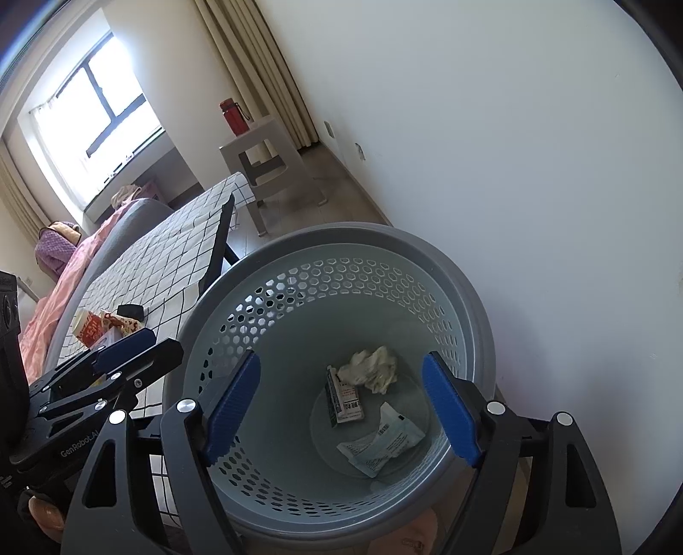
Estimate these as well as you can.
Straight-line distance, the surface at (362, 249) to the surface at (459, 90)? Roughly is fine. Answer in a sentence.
The distance from the surface at (362, 249) to the surface at (459, 90) is 21cm.
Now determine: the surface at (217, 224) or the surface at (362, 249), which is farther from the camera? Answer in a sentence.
Out of the surface at (217, 224) and the surface at (362, 249), the one further from the camera is the surface at (217, 224).
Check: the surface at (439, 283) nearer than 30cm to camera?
yes
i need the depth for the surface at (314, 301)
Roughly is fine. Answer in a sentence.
The camera depth at the surface at (314, 301) is 31cm.
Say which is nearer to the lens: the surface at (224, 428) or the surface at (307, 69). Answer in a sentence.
Between the surface at (224, 428) and the surface at (307, 69), the one that comes first in depth is the surface at (224, 428).
